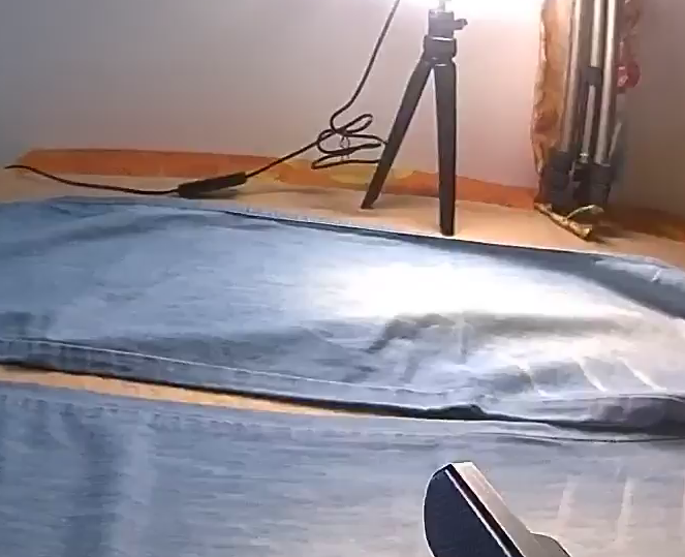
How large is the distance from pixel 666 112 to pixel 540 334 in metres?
0.36

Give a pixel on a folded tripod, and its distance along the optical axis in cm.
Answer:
[584, 81], 57.5 cm

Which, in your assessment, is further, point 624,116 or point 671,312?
point 624,116

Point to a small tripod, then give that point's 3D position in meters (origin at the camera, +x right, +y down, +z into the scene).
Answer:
(446,133), at (0.096, -0.125, 0.547)

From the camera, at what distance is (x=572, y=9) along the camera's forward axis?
1.793 feet

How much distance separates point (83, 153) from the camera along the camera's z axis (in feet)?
2.23

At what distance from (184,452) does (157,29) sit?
0.48 m

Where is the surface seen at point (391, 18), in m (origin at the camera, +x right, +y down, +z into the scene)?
(0.061, -0.263, 0.615)

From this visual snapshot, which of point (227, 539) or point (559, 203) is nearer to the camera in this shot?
point (227, 539)

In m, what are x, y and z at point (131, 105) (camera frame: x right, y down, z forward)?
(-0.231, -0.197, 0.667)

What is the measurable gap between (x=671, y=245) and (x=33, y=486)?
613 mm

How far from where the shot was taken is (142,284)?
1.471 ft

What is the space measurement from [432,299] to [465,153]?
25.7cm

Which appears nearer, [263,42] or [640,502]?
[640,502]

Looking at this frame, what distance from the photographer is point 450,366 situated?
0.41 metres

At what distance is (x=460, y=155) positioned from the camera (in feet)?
2.19

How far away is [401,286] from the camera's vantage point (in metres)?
0.48

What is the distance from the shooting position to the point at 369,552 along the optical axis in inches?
11.17

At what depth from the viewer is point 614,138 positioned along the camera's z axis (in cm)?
60.1
